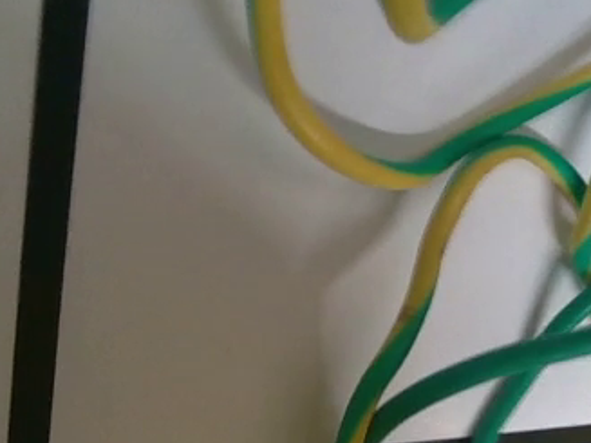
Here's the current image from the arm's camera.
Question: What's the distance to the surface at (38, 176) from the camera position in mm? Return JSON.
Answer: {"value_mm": 67}

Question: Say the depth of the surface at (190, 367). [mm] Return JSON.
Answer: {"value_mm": 78}

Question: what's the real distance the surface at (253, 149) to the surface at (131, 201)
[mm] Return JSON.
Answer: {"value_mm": 14}

